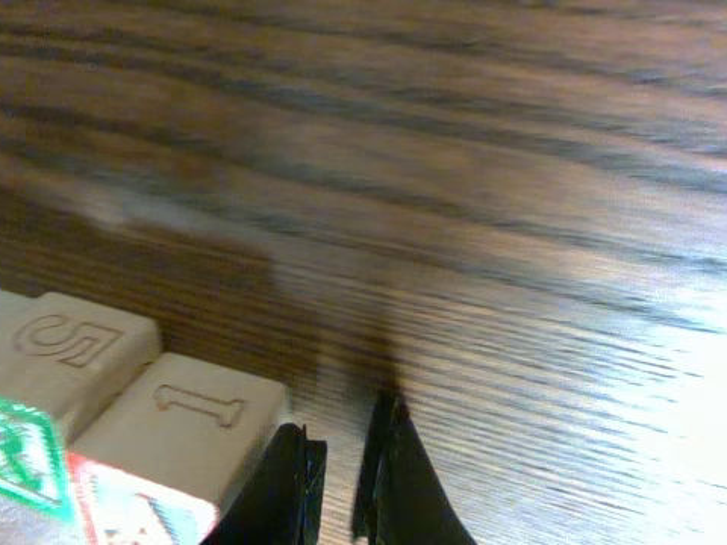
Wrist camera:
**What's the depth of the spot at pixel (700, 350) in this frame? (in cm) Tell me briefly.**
The depth is 7.7 centimetres.

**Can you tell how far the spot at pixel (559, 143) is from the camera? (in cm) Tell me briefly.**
The depth is 6.9 centimetres.

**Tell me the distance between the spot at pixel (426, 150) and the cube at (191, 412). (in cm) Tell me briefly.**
About 6.3 centimetres apart.

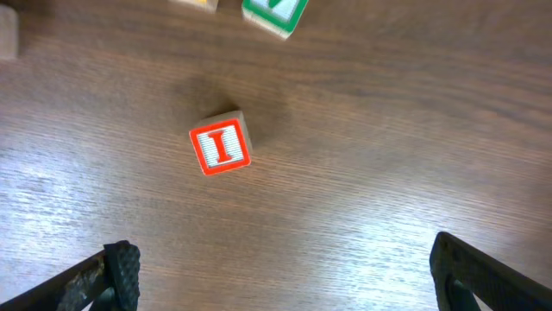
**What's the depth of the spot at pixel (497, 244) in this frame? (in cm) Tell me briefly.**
The depth is 23.3 centimetres.

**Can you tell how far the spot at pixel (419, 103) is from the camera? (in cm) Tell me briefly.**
The depth is 19.3 centimetres.

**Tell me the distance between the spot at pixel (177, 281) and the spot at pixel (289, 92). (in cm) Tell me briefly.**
About 17.7 centimetres apart.

